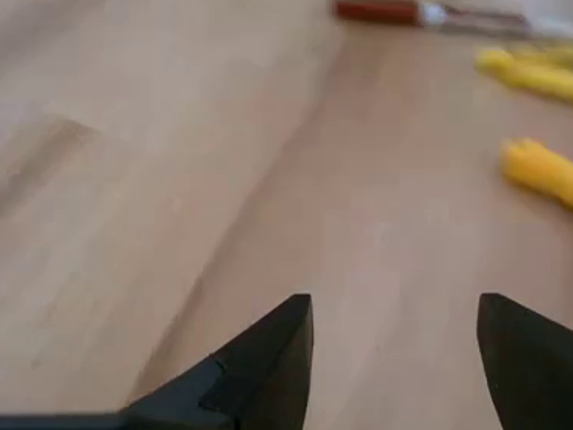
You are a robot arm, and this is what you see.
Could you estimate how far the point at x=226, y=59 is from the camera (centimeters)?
23.8 centimeters
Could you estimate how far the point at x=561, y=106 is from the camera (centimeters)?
23.7 centimeters
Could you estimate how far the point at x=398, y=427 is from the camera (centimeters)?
15.2 centimeters
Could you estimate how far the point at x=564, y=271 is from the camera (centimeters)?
18.6 centimeters
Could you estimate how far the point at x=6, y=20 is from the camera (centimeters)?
24.1 centimeters
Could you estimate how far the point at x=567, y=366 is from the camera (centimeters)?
6.6 centimeters
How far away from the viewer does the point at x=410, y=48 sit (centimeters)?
25.2 centimeters
